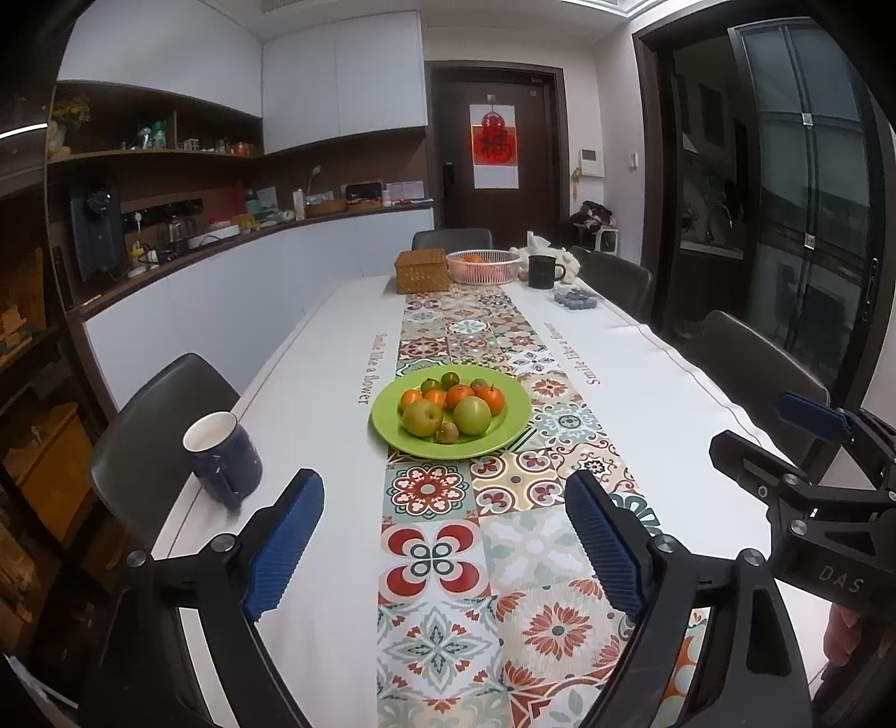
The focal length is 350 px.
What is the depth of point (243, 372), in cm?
133.2
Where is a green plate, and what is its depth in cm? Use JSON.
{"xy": [505, 428], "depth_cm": 43.2}
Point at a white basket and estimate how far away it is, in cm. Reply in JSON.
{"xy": [499, 266], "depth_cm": 102.4}
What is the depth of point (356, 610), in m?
0.246
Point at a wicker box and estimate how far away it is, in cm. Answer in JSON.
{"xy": [421, 271], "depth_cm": 99.7}
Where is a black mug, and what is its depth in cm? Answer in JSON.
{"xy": [542, 266], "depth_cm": 98.3}
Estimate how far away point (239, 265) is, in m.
1.292
